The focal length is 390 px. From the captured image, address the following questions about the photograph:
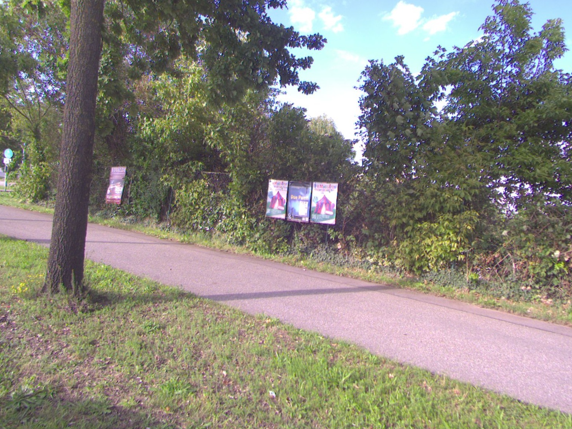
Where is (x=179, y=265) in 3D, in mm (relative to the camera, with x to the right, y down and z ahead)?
(-1945, 912, 7310)

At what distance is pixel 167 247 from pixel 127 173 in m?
5.02

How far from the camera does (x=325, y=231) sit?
9391 mm

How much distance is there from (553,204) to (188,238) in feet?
26.9

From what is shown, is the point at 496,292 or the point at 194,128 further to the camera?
the point at 194,128

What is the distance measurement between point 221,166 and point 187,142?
1.15 metres

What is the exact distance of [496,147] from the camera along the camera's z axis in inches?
308

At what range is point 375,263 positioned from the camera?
7.77 meters

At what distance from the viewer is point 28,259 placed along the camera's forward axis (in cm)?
650

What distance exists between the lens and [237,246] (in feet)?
32.0

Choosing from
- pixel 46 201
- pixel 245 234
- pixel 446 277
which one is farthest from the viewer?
pixel 46 201

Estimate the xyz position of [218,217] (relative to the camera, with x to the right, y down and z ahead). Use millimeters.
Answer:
(-1737, 91, 10300)

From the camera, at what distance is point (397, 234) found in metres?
7.86

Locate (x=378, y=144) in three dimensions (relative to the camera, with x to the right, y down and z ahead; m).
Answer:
(1.88, -1.38, 7.87)

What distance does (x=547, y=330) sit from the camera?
5128 mm

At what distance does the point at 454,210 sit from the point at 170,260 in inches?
214

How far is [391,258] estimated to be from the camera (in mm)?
7644

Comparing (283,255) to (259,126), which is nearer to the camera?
(283,255)

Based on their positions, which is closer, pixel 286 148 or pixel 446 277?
pixel 446 277

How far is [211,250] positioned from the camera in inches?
371

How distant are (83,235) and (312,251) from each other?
4973 millimetres

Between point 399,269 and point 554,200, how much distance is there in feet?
11.4

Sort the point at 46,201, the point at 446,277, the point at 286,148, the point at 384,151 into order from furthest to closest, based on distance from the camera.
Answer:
the point at 46,201, the point at 286,148, the point at 384,151, the point at 446,277
